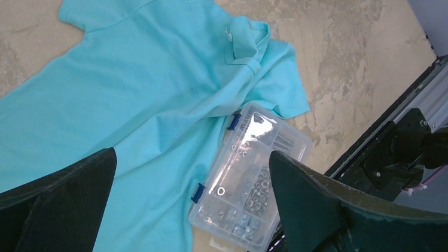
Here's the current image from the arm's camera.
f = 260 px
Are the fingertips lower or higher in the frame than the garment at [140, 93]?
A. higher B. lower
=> B. lower
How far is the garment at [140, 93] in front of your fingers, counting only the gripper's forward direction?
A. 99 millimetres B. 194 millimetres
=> B. 194 millimetres
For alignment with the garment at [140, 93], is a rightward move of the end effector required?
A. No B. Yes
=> A. No
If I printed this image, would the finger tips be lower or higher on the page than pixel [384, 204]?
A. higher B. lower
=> A. higher
